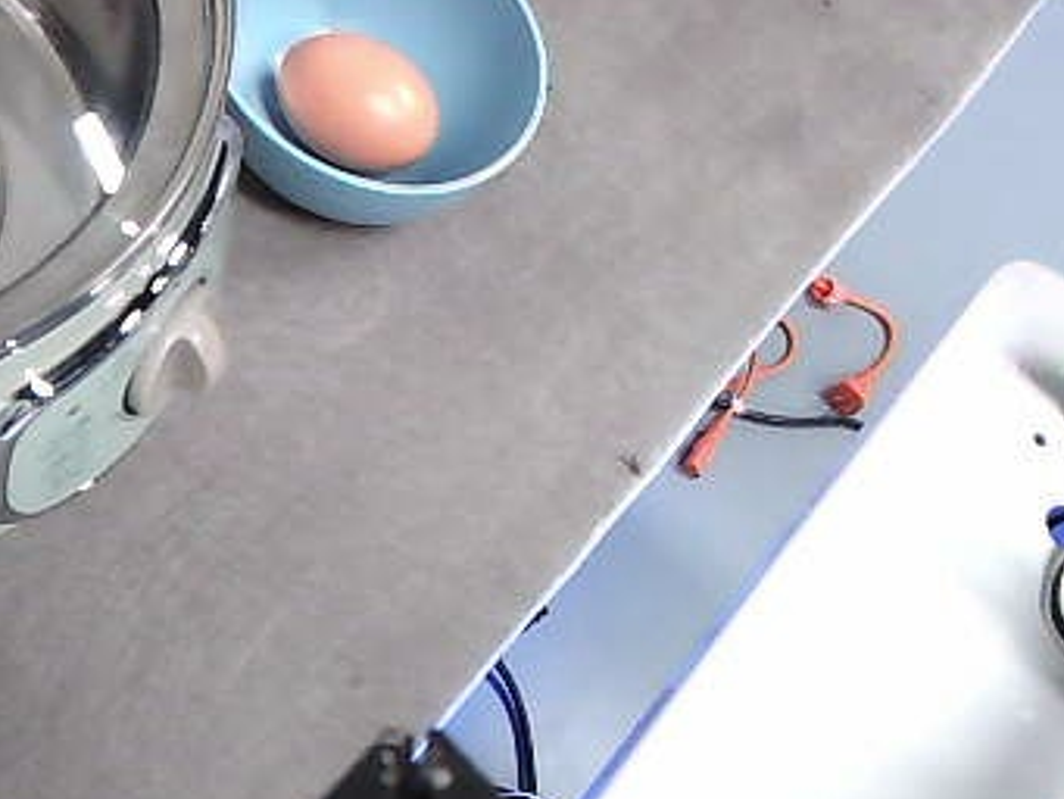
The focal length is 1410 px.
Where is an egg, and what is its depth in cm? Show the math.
Pixel: (360, 101)
Endpoints: (300, 44), (417, 161)
Apparent span = √((417 − 300)² + (161 − 44)²) = 165 px
Physical span ≈ 5.6 cm
Depth = focal length × physical span ÷ apparent span = 1410 × 5.6 ÷ 165 = 47.9 cm
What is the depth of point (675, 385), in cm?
51.3
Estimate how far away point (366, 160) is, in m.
0.485
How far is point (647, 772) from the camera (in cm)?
46.1
